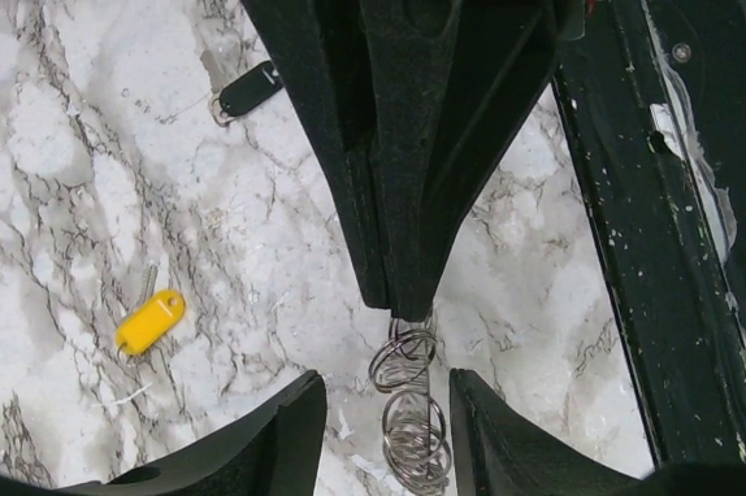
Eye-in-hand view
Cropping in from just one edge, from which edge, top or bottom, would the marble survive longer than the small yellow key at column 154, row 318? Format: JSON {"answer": "bottom"}
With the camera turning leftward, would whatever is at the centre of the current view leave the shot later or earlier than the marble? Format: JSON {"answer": "earlier"}
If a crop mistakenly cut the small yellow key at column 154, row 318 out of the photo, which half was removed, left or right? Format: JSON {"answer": "left"}
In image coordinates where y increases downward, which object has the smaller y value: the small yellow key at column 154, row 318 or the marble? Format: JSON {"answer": "the marble"}
